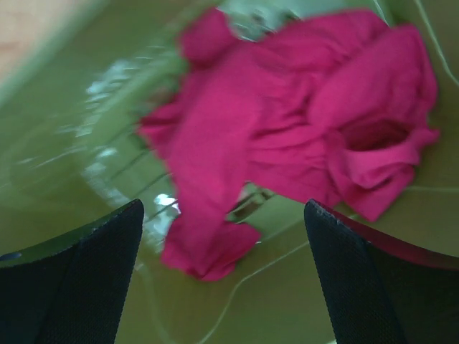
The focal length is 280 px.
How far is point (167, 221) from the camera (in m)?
0.337
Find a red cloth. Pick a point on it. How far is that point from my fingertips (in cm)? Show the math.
Where the fingertips would meet: pixel (224, 208), depth ~ 14.9 cm
Red cloth: pixel (311, 111), depth ~ 26.7 cm
Ahead = object depth - fingertip depth = 26.7 - 14.9 = 11.8 cm
Right of the fingertips ~ 8.3 cm
Down from the fingertips ~ -7.8 cm
Total distance = sqrt(ahead**2 + right**2 + down**2) = sqrt(11.8**2 + 8.3**2 + (-7.8)**2) = 16.4 cm
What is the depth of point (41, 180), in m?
0.251
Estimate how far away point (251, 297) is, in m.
0.294
